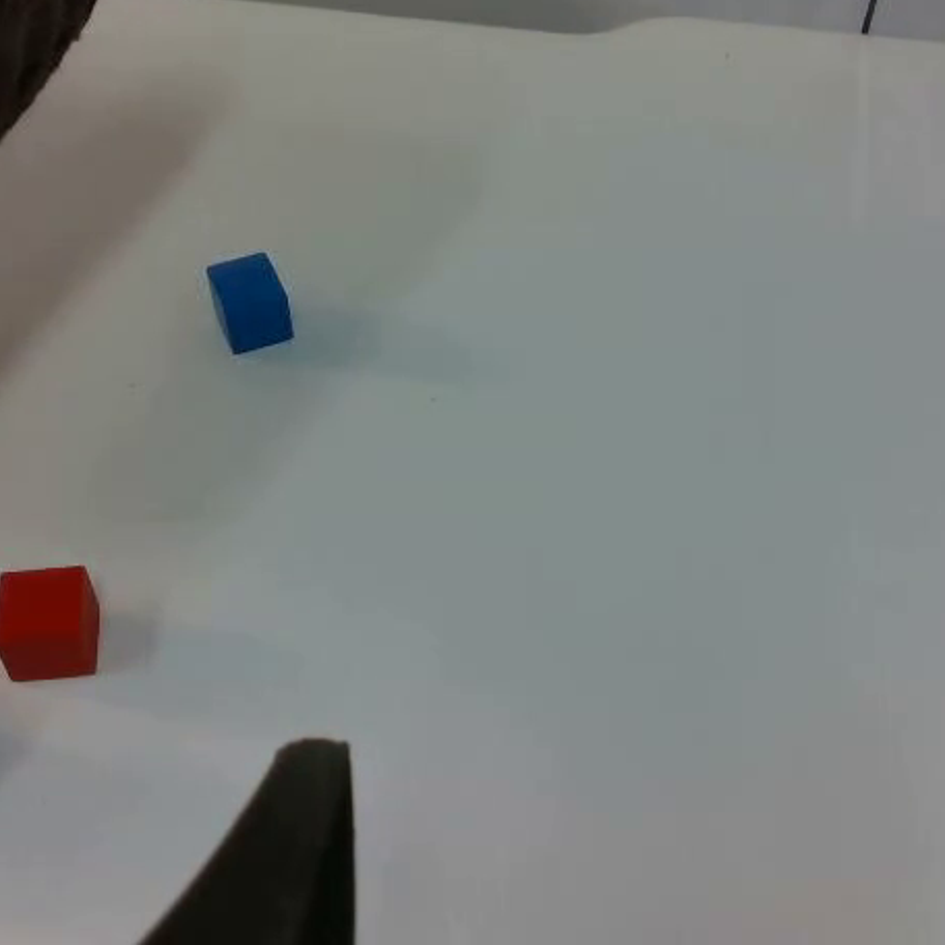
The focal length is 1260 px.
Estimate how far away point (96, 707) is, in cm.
43.9
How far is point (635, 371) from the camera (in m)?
0.540
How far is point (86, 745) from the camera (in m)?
0.430
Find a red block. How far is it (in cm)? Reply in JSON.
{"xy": [48, 618], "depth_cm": 42.8}
